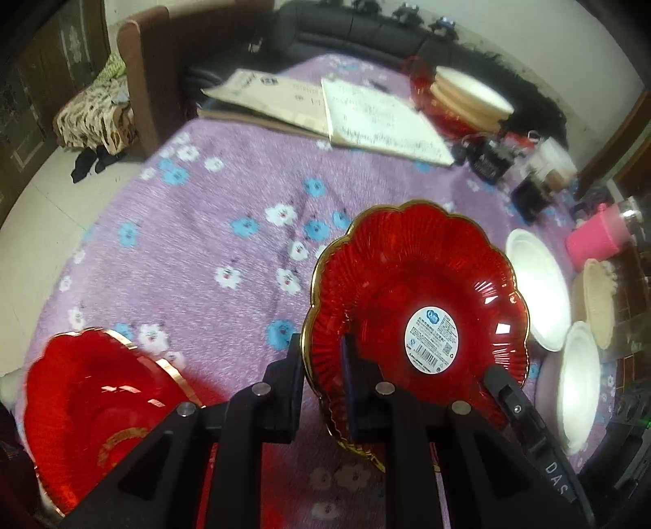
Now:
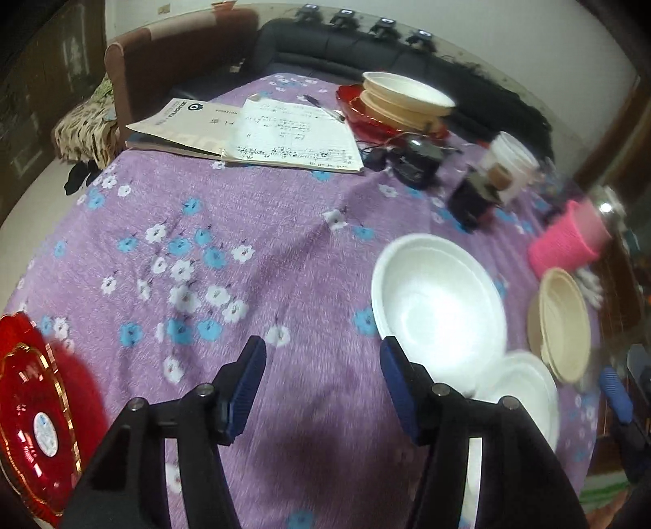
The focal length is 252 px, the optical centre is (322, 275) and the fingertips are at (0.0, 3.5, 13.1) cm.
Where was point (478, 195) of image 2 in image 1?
[540, 196]
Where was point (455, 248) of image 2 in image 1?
[537, 241]
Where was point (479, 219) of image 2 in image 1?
[537, 214]
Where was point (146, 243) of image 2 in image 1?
[273, 226]
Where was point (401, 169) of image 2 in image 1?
[480, 166]
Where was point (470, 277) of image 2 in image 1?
[546, 265]
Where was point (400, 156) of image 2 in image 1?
[479, 154]
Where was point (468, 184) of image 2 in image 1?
[532, 185]
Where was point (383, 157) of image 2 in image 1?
[464, 153]
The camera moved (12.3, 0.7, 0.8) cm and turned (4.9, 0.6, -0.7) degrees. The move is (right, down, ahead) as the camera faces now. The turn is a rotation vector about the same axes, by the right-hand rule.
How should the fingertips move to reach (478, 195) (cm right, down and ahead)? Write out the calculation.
Match in image 1: (540, 196)
Lens distortion: too large to triangulate
Depth by eye ≈ 24.3 cm
Right of the camera ≈ 18.3 cm
Down from the camera ≈ -9.3 cm
From the fingertips = (right, down, depth) - fingertips = (18.3, -9.3, 24.3) - (0.0, 3.5, 13.1) = (18.3, -12.8, 11.2) cm
Between the fingers? no
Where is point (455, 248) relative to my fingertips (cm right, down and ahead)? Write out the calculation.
Match in image 1: (537, 241)
Lens distortion: too large to triangulate
Depth by eye ≈ 20.0 cm
Right of the camera ≈ 11.8 cm
Down from the camera ≈ -2.4 cm
From the fingertips = (right, down, depth) - fingertips = (11.8, -2.4, 20.0) - (0.0, 3.5, 13.1) = (11.8, -5.9, 6.9) cm
Between the fingers? no
